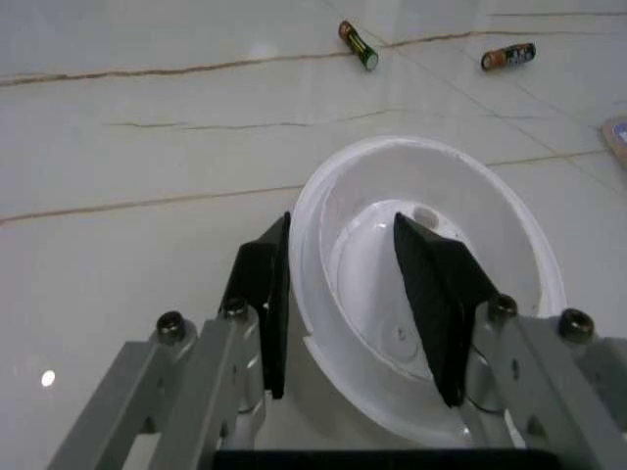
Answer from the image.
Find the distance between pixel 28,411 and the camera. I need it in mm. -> 98 millimeters.
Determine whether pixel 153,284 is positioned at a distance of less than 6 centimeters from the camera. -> No.
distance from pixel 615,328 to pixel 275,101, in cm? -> 17.7 centimeters.
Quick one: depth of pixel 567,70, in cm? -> 22.6 centimeters.
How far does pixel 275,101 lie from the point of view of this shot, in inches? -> 7.5 inches.
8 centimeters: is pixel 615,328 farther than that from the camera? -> Yes.
